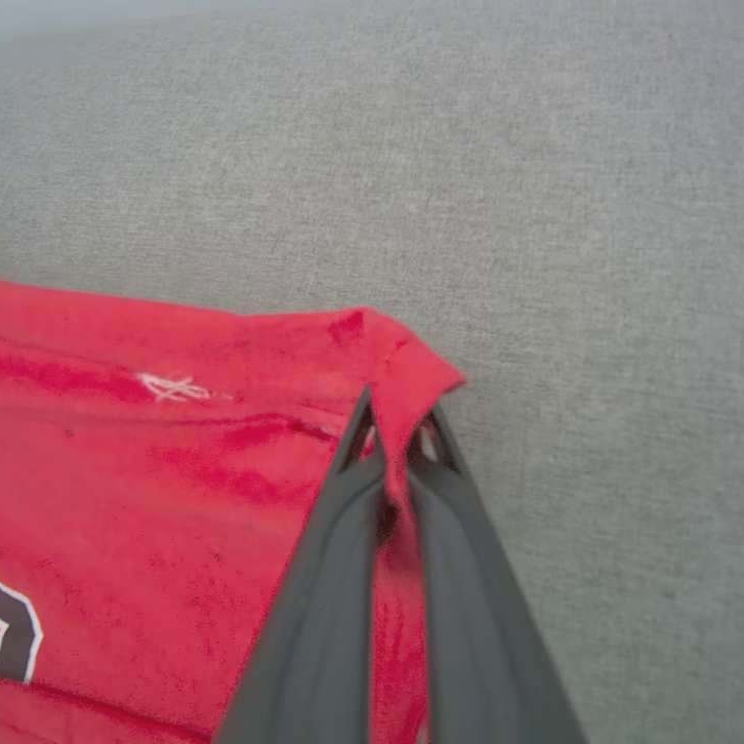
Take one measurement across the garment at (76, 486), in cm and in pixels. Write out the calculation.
True span ≈ 15.3 cm
Edges: (54, 698), (97, 296)
Span in the image = sqrt((97 - 54)^2 + (698 - 296)^2) = 404 px
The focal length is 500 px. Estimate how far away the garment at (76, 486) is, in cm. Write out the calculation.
Depth = focal length * true span / span in the image = 500 * 15.3 / 404 = 18.9 cm
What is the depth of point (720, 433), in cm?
15.6
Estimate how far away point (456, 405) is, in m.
0.175
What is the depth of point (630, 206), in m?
0.190
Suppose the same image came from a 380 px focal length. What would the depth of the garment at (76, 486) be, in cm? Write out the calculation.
Depth = focal length * true span / span in the image = 380 * 15.3 / 404 = 14.4 cm
